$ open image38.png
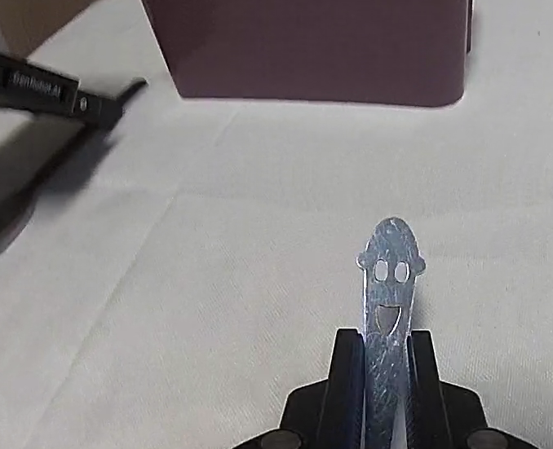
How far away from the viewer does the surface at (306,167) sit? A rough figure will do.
approx. 239 millimetres

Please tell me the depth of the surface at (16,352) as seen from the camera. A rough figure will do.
approx. 204 millimetres

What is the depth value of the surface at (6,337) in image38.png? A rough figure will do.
approx. 211 millimetres

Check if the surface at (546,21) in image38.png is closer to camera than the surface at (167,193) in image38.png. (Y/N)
N

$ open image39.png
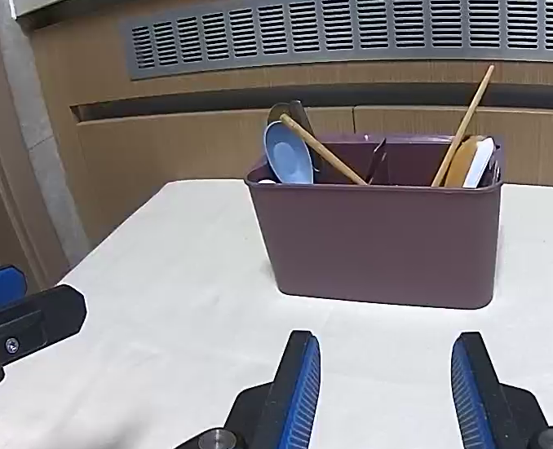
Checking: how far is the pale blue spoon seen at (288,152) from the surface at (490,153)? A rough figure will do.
approx. 159 millimetres

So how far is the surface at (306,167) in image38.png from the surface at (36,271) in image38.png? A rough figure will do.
approx. 147 millimetres

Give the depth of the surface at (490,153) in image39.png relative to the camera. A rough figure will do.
approx. 341 millimetres

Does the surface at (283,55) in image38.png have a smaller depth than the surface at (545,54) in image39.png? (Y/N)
Y

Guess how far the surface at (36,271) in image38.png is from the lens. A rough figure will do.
approx. 236 millimetres

